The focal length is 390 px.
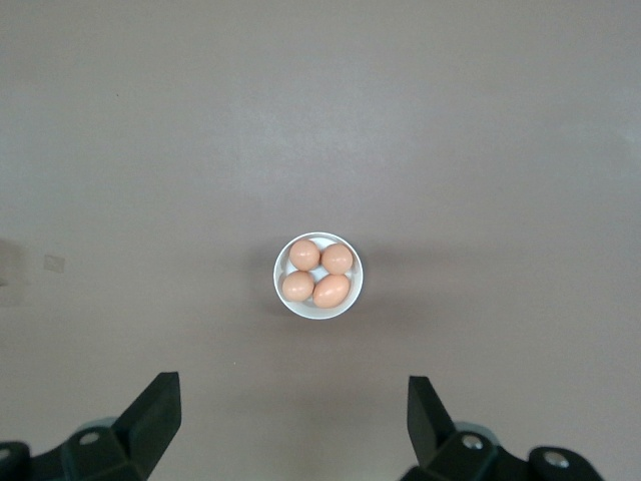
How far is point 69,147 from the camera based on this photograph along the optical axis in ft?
1.777

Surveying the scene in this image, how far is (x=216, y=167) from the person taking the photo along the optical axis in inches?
21.43

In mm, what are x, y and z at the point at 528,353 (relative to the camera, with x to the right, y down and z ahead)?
(309, 167, 579)

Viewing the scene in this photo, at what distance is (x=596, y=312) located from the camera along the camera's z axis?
570mm

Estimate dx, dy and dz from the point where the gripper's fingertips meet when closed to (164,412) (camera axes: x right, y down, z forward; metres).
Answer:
(-0.045, 0.000, -0.029)

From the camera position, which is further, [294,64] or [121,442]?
[294,64]

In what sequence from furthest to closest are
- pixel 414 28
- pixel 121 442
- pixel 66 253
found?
1. pixel 66 253
2. pixel 414 28
3. pixel 121 442

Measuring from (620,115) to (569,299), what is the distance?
26.6 cm

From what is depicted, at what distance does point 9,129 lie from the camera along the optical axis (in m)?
0.539

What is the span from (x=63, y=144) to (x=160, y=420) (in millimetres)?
550

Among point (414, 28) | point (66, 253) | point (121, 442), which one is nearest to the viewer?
point (121, 442)

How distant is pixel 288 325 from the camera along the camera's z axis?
0.575 metres

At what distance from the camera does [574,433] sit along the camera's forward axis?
596 mm

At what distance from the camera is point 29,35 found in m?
0.522

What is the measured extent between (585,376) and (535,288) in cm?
16.3

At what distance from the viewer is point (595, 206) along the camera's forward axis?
0.549 meters

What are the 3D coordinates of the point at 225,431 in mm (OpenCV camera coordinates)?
(-151, 295, 600)

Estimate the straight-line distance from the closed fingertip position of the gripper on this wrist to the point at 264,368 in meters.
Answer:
0.448

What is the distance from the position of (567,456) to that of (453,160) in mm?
492

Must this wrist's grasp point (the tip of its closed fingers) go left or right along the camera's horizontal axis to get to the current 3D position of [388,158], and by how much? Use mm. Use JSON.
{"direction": "right", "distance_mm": 102}

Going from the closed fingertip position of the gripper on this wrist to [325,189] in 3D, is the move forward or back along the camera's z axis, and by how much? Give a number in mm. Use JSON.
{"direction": "forward", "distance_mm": 384}

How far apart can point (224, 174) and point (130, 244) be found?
0.172 metres

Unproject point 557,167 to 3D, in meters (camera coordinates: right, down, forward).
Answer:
(0.330, -0.105, 0.542)

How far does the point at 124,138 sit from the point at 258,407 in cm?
44.1

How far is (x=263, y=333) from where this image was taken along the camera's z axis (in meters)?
0.577

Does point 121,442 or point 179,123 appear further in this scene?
point 179,123

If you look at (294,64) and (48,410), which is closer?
(294,64)
